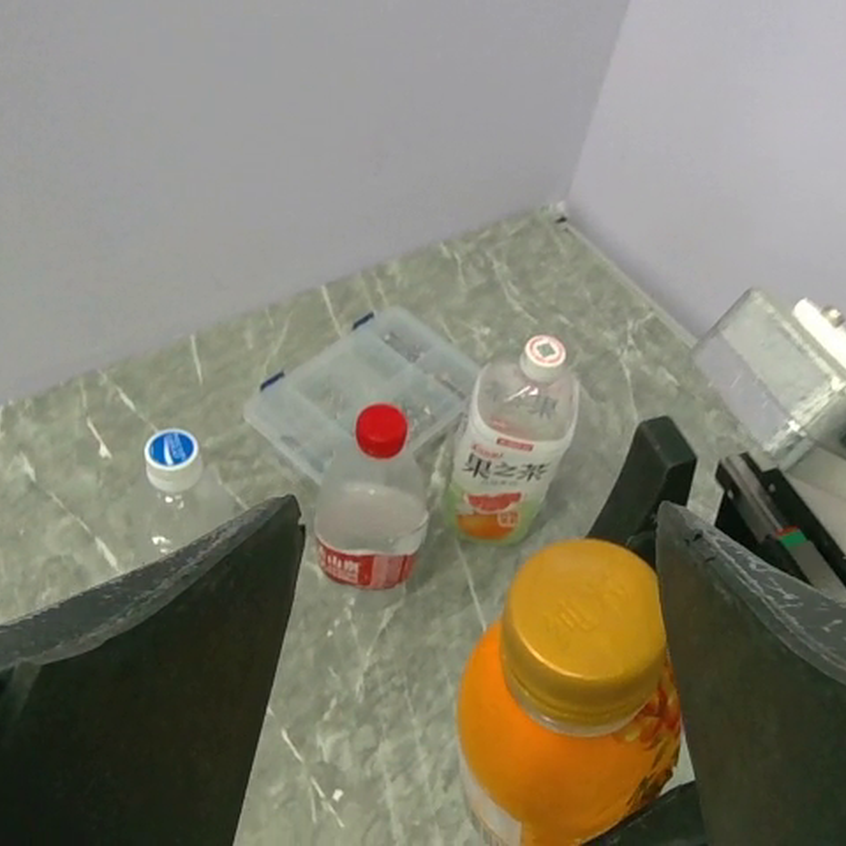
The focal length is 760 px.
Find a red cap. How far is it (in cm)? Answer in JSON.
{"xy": [383, 422], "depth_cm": 47.0}
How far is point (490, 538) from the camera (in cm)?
67.7
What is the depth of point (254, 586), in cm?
12.0
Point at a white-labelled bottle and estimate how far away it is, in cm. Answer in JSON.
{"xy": [519, 423], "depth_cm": 55.8}
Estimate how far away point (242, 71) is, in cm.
60.4
